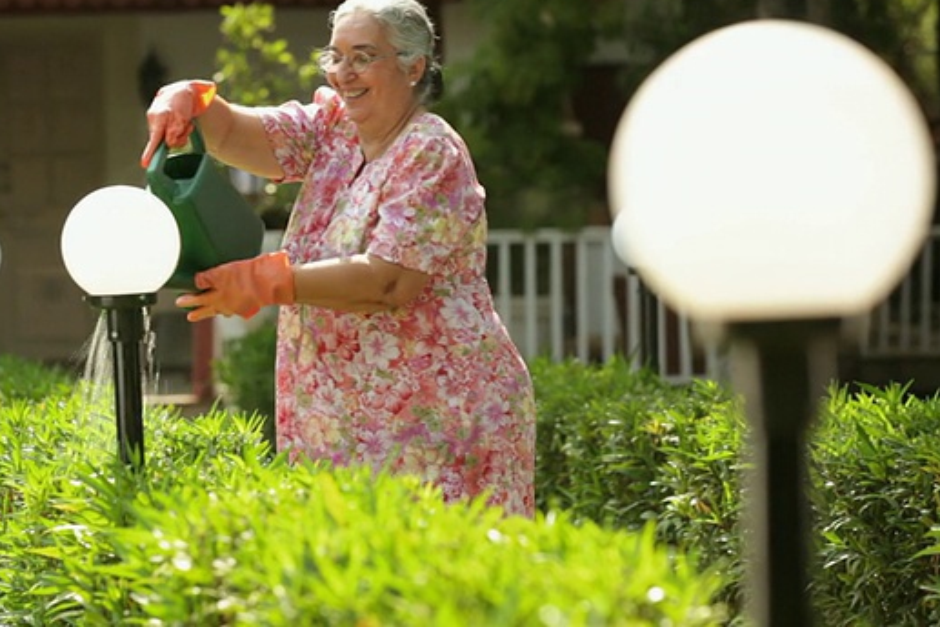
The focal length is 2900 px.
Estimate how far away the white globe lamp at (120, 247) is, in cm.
523.7
